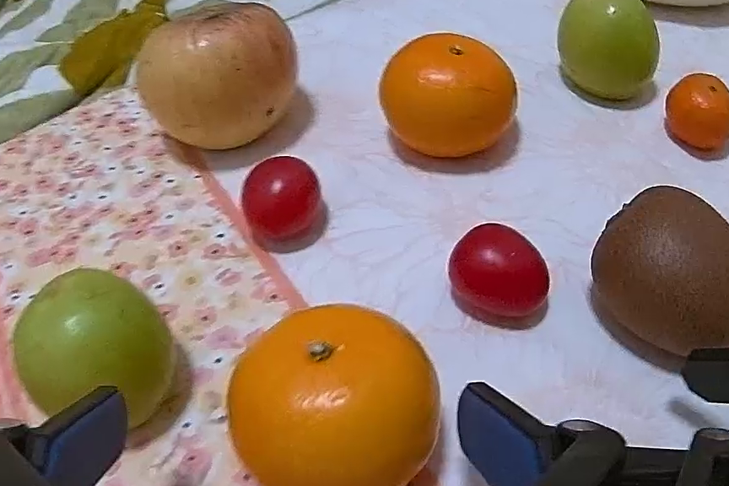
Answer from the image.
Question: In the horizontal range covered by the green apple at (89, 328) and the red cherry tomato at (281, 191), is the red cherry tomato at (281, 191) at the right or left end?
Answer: Right

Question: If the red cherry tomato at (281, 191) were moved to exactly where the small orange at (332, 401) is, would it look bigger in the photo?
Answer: Yes

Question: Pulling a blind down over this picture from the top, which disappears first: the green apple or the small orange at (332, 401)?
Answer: The green apple

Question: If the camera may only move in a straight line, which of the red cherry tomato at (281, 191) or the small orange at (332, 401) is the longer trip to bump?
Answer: The red cherry tomato

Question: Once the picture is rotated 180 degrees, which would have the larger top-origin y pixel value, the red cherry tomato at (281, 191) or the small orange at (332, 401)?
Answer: The red cherry tomato

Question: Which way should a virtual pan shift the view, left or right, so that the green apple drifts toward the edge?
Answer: Right

